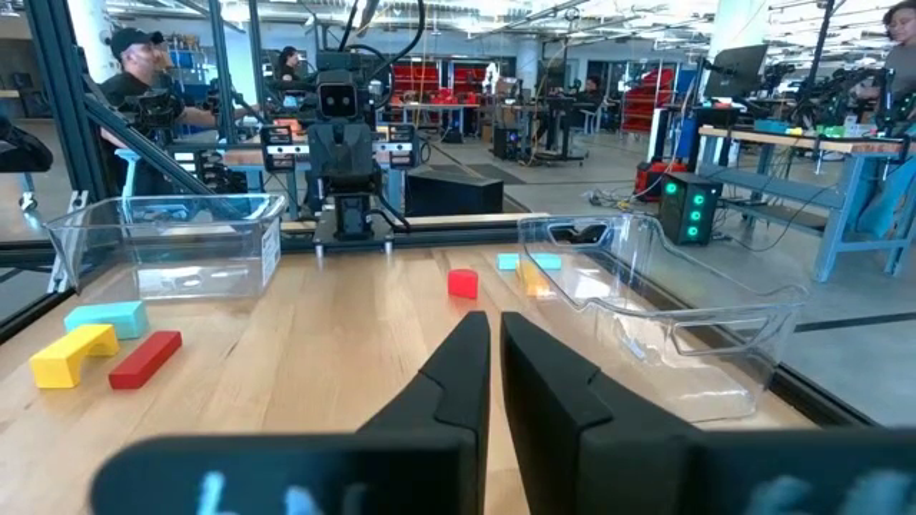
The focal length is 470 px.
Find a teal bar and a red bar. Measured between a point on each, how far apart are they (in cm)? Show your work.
Teal bar: pixel (105, 318), depth ≈ 46.0 cm
Red bar: pixel (146, 356), depth ≈ 41.6 cm
Difference across the image ≈ 7.6 cm
Depth difference = 46.0 - 41.6 = 4.4 cm
Total distance = sqrt(difference across the image^2 + depth difference^2) = sqrt(7.6^2 + 4.4^2) = 8.8 cm
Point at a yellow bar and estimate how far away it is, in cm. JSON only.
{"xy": [72, 355], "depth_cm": 39.9}
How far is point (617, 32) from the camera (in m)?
5.024
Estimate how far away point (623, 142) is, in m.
5.326
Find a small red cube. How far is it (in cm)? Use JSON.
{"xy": [461, 283], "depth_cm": 58.8}
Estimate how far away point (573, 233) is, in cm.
77.9
